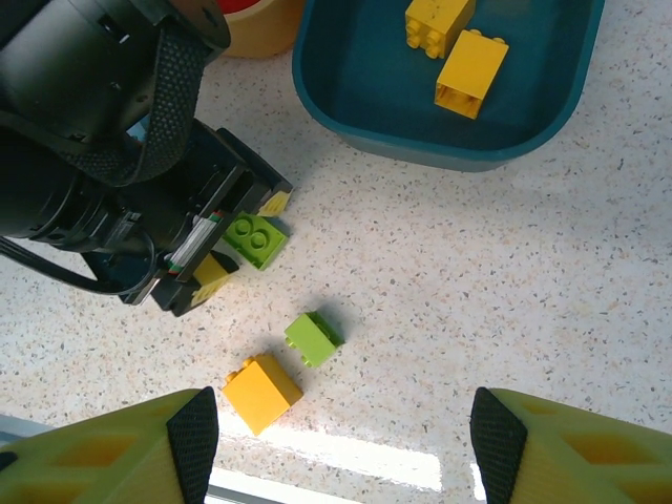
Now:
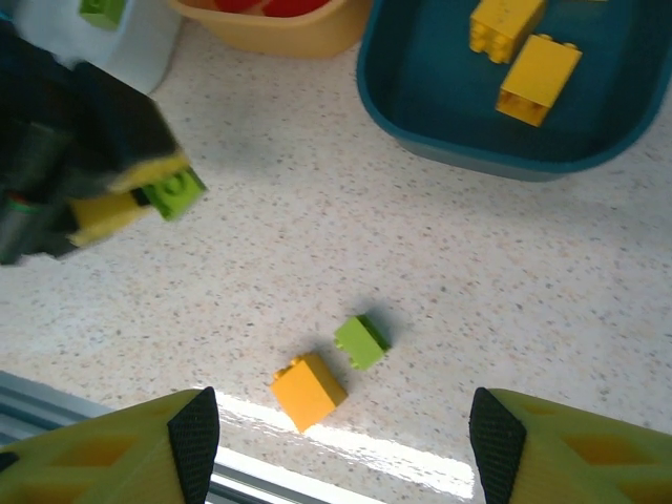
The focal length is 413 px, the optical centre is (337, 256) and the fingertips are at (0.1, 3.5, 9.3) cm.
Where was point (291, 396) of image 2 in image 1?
[244, 399]
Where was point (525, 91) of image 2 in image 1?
[460, 85]
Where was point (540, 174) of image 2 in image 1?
[479, 164]
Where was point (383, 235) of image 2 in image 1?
[331, 231]
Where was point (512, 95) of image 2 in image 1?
[448, 88]
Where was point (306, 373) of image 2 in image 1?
[258, 374]
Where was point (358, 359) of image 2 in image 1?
[311, 357]
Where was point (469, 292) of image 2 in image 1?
[418, 283]
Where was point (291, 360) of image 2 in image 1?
[243, 362]
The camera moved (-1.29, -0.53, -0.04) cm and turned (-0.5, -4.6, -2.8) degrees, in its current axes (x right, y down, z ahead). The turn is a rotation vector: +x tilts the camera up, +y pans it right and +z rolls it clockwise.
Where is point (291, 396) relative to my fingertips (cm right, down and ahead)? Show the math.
In image 1: (244, 399)
Lens distortion: small
Without the rotation = (244, 399) rotated by (0.5, 4.6, 2.8) degrees = (272, 389)
Shift in x = 272 − 291 = -19 px
Pixels from centre = 272 − 337 = -65 px
Depth = (focal length × move right − pixels from centre × move ahead) ÷ shift = (413 × (-1.29) − (-65) × (-0.04)) ÷ (-19) = (-532.77 − 2.6) ÷ (-19) = -535.37 ÷ (-19) = 28.2 cm
Right of the camera = (x − centre x) × depth ÷ focal length = (291 − 337) × 28.2 ÷ 413 = -3.1 cm
Down from the camera = (y − centre y) × depth ÷ focal length = (396 − 256) × 28.2 ÷ 413 = 9.6 cm
Offset = (right, down, depth) − fingertips = (-3.1, 9.6, 28.2) − (0.1, 3.5, 9.3) = (-3.2, 6.1, 18.9) cm
Between the fingers? no
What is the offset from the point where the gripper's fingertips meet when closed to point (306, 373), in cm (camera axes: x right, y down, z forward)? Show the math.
In image 1: (258, 374)
Lens distortion: small
Without the rotation = (258, 374) rotated by (0.5, 4.6, 2.8) degrees = (287, 366)
Shift in x = 287 − 306 = -19 px
Pixels from centre = 287 − 337 = -50 px
Depth = (focal length × move right − pixels from centre × move ahead) ÷ shift = (413 × (-1.29) − (-50) × (-0.04)) ÷ (-19) = (-532.77 − 2) ÷ (-19) = -534.77 ÷ (-19) = 28.1 cm
Right of the camera = (x − centre x) × depth ÷ focal length = (306 − 337) × 28.1 ÷ 413 = -2.1 cm
Down from the camera = (y − centre y) × depth ÷ focal length = (373 − 256) × 28.1 ÷ 413 = 8.0 cm
Offset = (right, down, depth) − fingertips = (-2.1, 8.0, 28.1) − (0.1, 3.5, 9.3) = (-2.2, 4.5, 18.8) cm
Between the fingers? no
